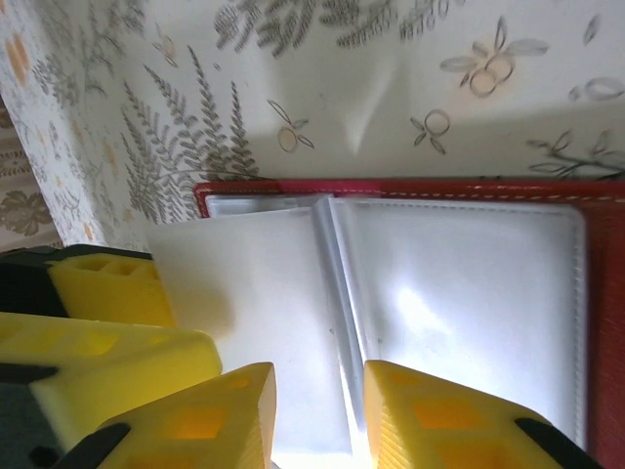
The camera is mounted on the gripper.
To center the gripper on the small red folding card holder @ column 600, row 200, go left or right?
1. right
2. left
1
